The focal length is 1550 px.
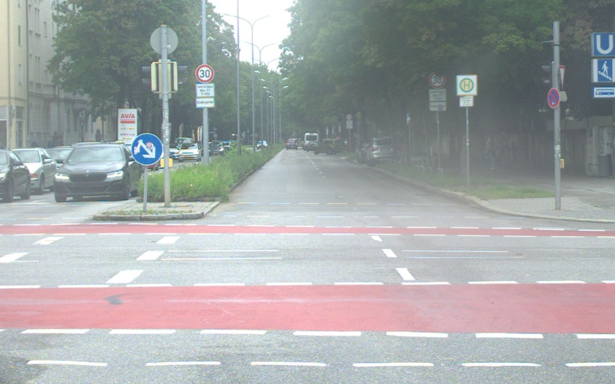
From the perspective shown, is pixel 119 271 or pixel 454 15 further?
pixel 454 15

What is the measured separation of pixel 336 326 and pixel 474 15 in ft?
128

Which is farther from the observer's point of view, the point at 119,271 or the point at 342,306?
the point at 119,271

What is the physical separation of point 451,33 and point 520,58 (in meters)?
2.95

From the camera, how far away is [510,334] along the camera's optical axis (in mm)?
12129

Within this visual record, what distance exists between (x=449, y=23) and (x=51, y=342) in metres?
35.9

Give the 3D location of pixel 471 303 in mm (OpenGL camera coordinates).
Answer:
(1491, -1015, -14197)

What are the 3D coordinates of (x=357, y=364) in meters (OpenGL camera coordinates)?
(0.34, -1.16, -10.55)

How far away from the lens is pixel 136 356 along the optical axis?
10.9 m

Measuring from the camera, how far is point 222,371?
10205 millimetres

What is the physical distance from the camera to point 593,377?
991cm

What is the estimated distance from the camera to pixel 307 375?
1000cm

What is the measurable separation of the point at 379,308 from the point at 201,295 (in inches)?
80.1

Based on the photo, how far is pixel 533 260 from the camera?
19.1 metres

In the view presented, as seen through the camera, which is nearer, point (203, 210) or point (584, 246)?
point (584, 246)

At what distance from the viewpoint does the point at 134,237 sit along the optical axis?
77.1 ft

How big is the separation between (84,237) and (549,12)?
2583 cm

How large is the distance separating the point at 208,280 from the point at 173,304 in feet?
7.91

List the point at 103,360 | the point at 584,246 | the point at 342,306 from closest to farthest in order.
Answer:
the point at 103,360, the point at 342,306, the point at 584,246

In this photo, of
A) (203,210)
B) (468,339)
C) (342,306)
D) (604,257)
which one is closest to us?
(468,339)

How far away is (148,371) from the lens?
1018cm

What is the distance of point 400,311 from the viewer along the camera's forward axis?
13.5 meters

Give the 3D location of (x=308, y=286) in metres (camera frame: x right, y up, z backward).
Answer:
(0.01, -0.96, -15.94)
